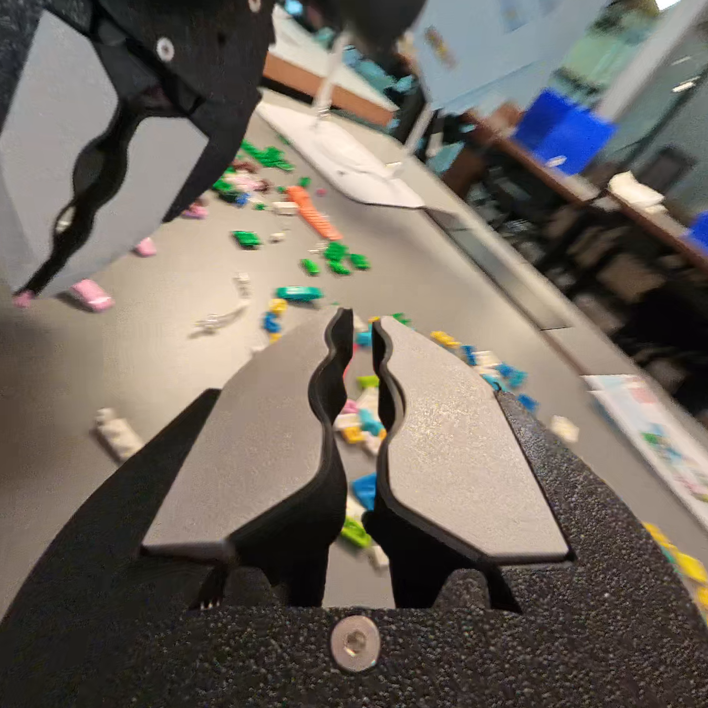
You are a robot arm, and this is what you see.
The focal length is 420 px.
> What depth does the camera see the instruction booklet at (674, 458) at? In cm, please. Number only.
40
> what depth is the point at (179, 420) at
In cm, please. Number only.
9
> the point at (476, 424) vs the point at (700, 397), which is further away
point at (700, 397)
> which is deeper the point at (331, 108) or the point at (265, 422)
point at (331, 108)
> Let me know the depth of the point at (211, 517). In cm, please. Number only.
7
